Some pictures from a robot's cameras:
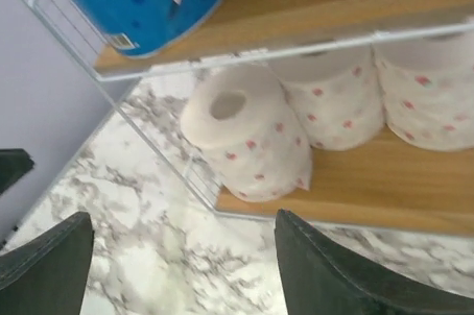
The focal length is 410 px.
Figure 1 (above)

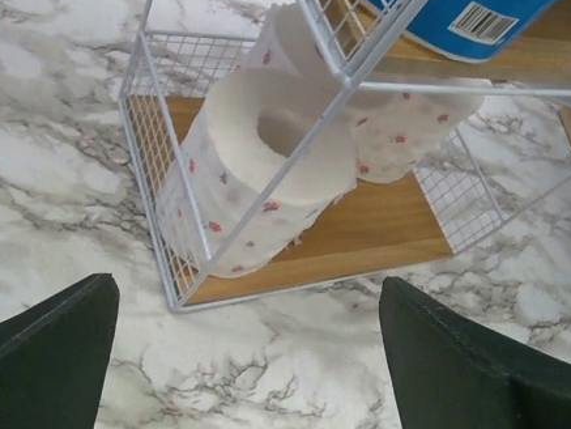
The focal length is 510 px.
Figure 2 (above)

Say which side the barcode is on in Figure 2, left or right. right
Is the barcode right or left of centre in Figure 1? left
